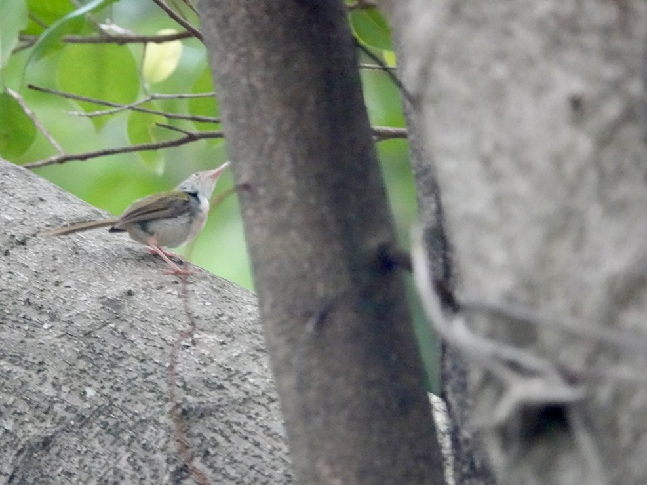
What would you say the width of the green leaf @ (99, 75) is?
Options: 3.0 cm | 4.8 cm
4.8 cm
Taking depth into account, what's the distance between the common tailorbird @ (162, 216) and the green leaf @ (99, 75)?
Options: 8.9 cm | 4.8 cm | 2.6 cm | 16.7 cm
16.7 cm
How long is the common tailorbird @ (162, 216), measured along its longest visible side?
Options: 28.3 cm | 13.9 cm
13.9 cm
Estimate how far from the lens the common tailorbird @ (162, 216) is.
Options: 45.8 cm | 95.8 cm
95.8 cm
